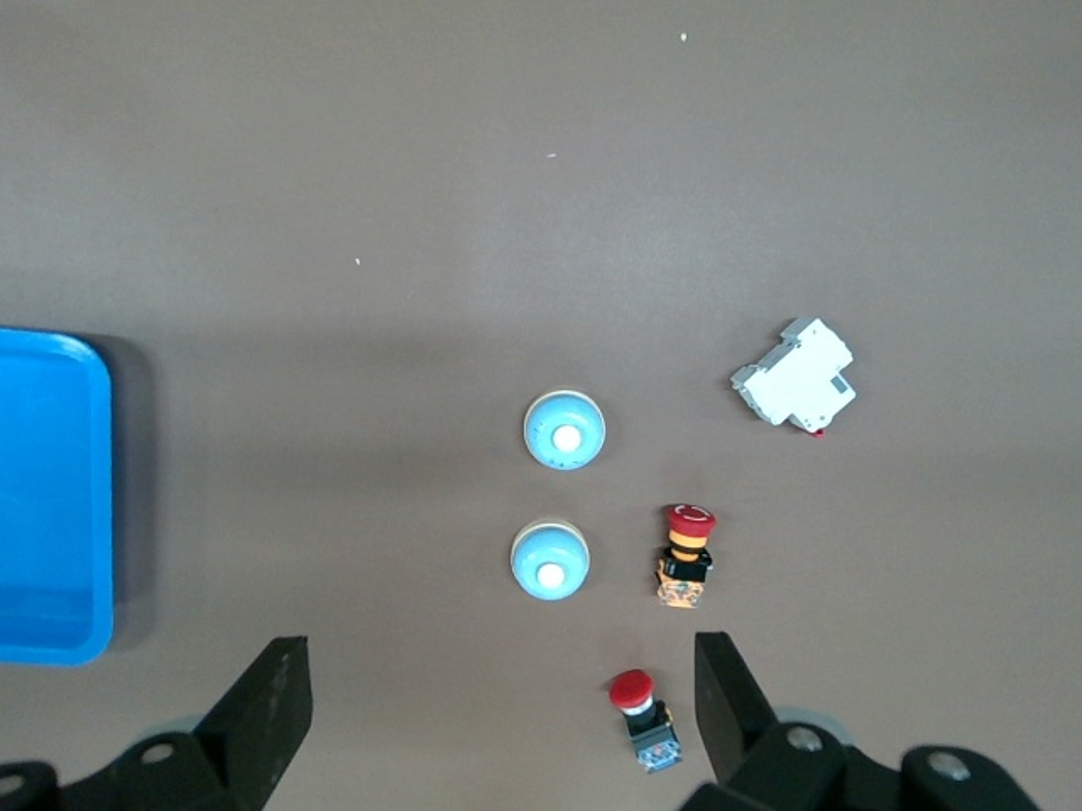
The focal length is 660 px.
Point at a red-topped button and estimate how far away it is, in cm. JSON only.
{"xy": [688, 519], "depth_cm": 51.0}
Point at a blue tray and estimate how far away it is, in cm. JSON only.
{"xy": [54, 379], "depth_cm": 50.4}
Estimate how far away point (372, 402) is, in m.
0.517
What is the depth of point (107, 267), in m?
0.495
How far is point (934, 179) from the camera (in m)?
0.498
